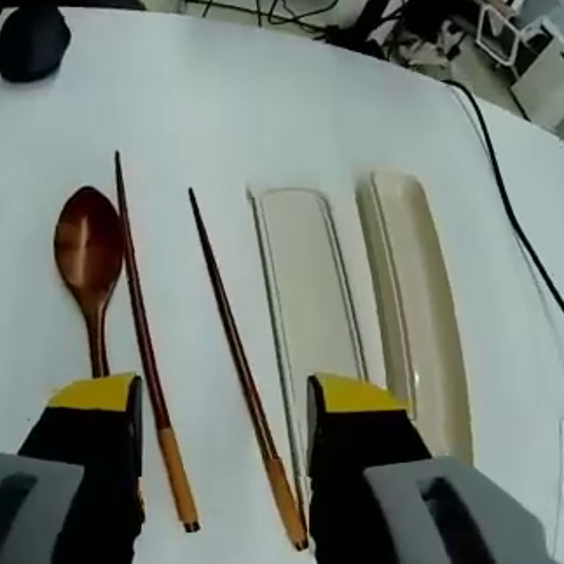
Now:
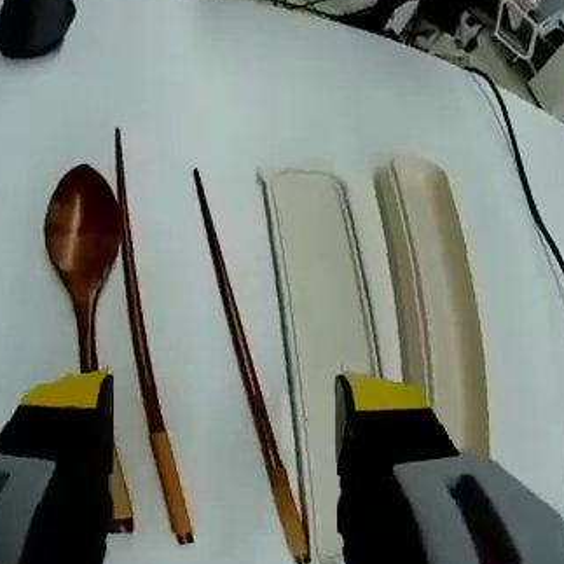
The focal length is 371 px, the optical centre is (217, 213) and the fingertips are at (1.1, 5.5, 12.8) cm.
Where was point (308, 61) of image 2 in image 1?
[292, 83]
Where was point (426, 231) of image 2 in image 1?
[406, 242]
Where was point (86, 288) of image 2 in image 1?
[95, 301]
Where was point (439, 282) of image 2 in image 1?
[418, 289]
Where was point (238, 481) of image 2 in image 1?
[238, 473]
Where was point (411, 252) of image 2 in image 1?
[390, 262]
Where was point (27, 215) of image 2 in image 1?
[35, 234]
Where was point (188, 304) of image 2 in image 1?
[187, 315]
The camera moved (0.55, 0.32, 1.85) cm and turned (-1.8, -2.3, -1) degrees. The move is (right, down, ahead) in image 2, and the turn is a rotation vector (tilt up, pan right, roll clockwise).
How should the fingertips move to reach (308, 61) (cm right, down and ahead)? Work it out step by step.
Match in image 1: (292, 83)
Lens distortion: too large to triangulate
Depth by eye ≈ 29.8 cm
Right of the camera ≈ 7.9 cm
Down from the camera ≈ -13.3 cm
Offset = (right, down, depth) − fingertips = (7.9, -13.3, 29.8) − (1.1, 5.5, 12.8) = (6.8, -18.8, 17.0) cm
Between the fingers? no
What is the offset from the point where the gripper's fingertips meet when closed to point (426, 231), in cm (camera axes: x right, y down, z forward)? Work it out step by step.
Match in image 1: (406, 242)
Lens distortion: too large to triangulate
Depth by eye ≈ 21.6 cm
Right of the camera ≈ 13.8 cm
Down from the camera ≈ 1.2 cm
Offset = (right, down, depth) − fingertips = (13.8, 1.2, 21.6) − (1.1, 5.5, 12.8) = (12.7, -4.3, 8.8) cm
Between the fingers? no
